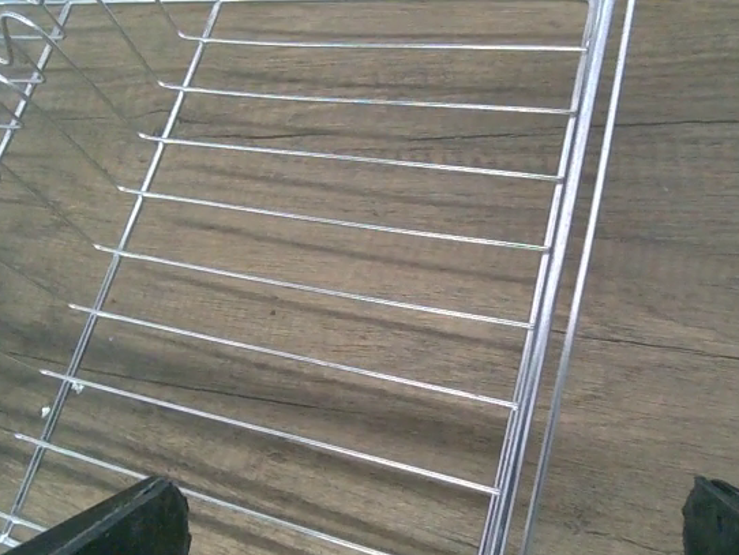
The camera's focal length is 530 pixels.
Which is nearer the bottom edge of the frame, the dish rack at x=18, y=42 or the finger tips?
The finger tips
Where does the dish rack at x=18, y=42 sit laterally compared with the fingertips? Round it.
Left by 11 inches
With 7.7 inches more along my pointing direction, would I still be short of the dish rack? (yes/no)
Yes
